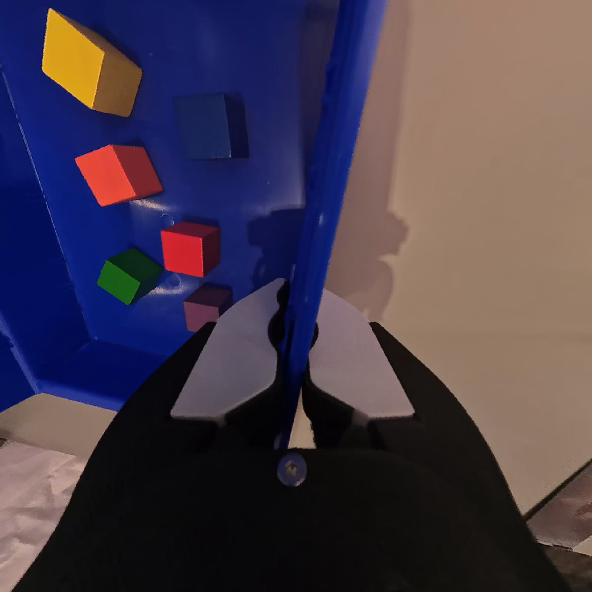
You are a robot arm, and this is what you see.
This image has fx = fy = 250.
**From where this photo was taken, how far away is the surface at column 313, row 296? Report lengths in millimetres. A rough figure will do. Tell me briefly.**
Close to 71 millimeters.

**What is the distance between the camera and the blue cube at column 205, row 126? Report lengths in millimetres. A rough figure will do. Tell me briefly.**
Maybe 121 millimeters.

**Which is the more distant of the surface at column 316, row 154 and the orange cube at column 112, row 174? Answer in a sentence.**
The orange cube at column 112, row 174 is the farther one.

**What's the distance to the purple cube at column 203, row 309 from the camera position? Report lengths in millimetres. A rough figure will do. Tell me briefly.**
Roughly 169 millimeters.

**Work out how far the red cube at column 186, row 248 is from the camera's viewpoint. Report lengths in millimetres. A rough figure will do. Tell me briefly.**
148 millimeters or so.

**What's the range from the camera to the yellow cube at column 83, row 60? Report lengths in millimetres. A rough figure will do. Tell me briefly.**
114 millimeters from the camera.

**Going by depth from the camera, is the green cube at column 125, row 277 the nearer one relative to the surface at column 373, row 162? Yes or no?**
no

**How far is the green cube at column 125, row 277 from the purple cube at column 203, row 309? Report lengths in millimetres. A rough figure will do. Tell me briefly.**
About 56 millimeters.

